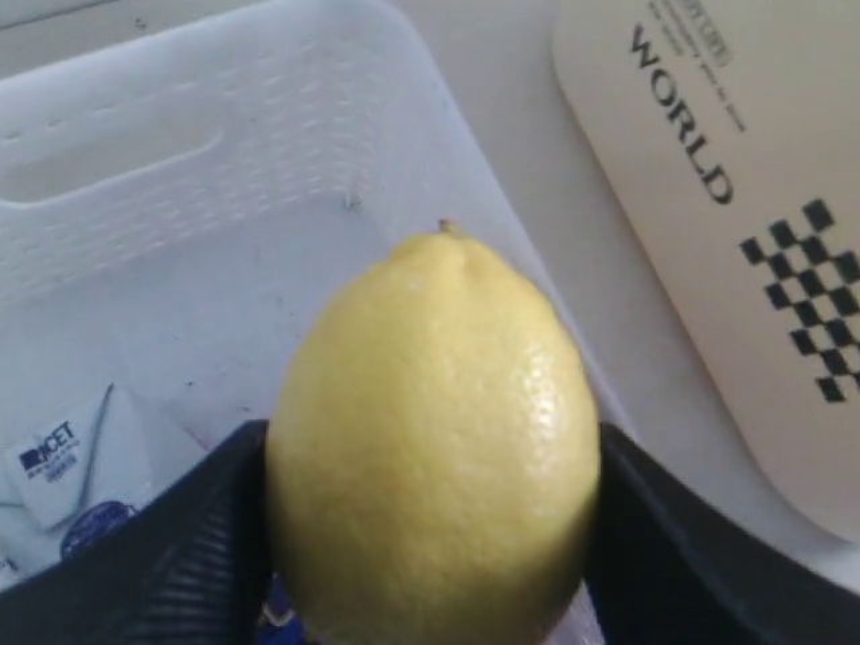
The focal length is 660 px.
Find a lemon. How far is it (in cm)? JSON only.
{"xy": [434, 464], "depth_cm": 8.5}
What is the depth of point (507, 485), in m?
0.09
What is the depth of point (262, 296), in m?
0.21
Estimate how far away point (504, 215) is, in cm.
13.7
